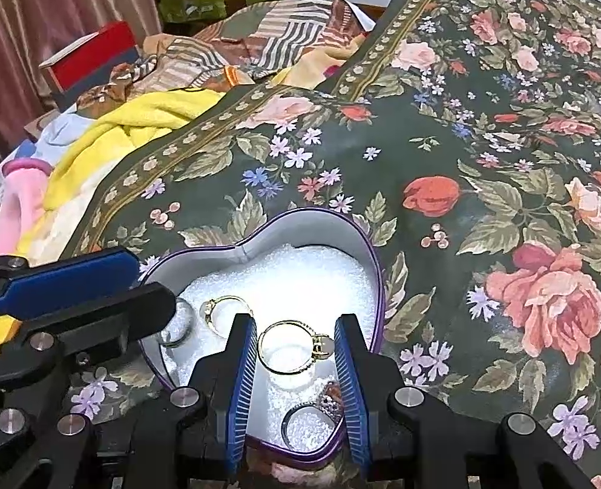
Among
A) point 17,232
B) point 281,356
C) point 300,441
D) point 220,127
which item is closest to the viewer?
point 300,441

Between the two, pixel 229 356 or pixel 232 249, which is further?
pixel 232 249

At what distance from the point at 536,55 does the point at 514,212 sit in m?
0.40

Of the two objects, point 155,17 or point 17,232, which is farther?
point 155,17

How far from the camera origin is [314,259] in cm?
15.6

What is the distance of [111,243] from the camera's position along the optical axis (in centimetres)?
19.3

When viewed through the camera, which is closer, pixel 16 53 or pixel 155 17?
pixel 16 53

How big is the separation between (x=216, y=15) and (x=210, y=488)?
1.48m

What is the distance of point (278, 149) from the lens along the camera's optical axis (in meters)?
0.22

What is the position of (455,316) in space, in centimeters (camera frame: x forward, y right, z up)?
(14.2, 6.4, -3.0)

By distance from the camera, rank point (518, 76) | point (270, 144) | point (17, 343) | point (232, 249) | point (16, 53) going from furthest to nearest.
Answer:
point (16, 53), point (518, 76), point (270, 144), point (232, 249), point (17, 343)

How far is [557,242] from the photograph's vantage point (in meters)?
0.15

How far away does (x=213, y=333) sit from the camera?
0.14m

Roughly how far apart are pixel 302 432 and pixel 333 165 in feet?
0.49

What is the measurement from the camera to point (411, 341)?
0.486 ft

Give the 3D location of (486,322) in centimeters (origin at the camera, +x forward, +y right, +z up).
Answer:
(13.5, 7.5, -3.1)

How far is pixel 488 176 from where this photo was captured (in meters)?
0.18

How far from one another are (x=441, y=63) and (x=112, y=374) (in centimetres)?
42.6

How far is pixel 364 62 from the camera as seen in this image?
40.3 centimetres

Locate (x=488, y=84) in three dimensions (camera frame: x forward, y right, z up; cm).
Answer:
(37.4, 22.5, 18.7)

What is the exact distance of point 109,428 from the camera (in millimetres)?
69

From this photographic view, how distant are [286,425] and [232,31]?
0.98 m
